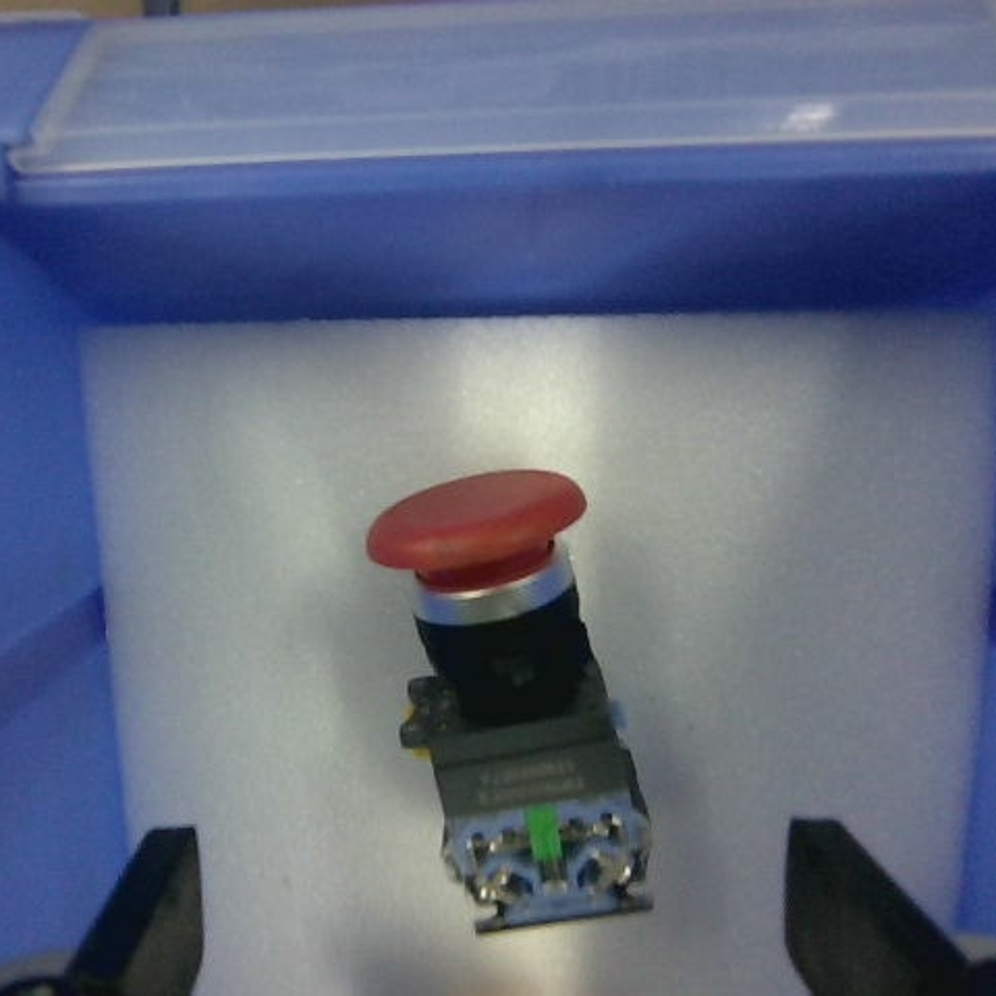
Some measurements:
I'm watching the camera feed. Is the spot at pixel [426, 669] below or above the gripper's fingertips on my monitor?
above
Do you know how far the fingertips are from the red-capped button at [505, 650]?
roughly 3.4 centimeters
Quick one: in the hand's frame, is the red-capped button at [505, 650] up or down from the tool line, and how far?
up: 2.8 centimeters
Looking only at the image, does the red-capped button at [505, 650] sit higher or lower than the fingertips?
higher
